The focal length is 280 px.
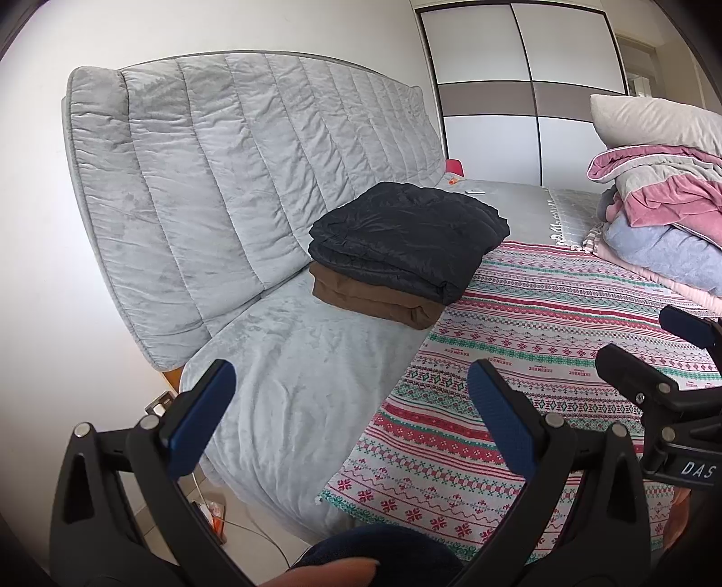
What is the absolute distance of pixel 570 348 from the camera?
1.133ft

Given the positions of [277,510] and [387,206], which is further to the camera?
[387,206]

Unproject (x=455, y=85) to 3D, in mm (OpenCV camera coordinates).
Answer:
(876, -1670, 1761)

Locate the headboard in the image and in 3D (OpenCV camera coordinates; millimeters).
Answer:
(235,180), at (-232, -209, 494)

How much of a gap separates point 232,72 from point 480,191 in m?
1.22

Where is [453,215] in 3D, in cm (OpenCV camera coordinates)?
(19.6, -13.3, 49.6)

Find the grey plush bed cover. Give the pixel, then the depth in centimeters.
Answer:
(293, 375), 41.5 centimeters

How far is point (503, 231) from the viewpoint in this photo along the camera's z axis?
1.765ft

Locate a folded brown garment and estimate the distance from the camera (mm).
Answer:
(374,300), 494 mm

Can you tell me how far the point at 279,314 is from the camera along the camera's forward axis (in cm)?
53.3

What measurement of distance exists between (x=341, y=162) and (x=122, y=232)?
609 mm

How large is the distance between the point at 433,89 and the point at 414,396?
240.5cm

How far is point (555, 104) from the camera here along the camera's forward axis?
1378 millimetres

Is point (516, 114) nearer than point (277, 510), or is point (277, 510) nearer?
point (277, 510)

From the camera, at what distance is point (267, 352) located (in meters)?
0.45

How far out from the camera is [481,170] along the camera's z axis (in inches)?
80.15

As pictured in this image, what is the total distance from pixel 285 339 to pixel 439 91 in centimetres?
238.2

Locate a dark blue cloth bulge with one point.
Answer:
(374, 553)

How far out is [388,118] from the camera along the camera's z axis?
103.4 cm

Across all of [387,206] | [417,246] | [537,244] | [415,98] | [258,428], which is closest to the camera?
[258,428]

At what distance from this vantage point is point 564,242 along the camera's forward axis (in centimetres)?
64.8
